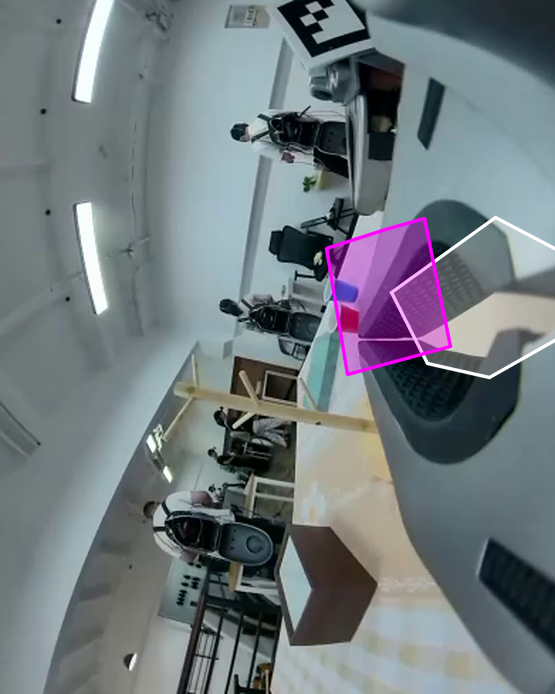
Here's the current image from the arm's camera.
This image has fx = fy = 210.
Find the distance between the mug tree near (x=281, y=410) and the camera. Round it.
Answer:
Depth: 0.3 m.
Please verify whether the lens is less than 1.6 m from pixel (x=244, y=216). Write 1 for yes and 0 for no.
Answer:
0
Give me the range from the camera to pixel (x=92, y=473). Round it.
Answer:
About 1.9 m.
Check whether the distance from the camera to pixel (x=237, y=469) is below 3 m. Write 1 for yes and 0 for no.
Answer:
0
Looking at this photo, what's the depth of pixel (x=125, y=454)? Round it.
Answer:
I'd estimate 2.2 m.
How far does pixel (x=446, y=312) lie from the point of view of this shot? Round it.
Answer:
0.1 m or so.
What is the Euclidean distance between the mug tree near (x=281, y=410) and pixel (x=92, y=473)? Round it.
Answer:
I'd say 3.1 m.
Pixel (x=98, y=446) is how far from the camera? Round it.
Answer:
Depth: 2.1 m.
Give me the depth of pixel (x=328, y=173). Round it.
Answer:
2.7 m from the camera.
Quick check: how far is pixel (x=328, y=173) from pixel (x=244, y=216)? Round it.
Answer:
1.5 m or so.
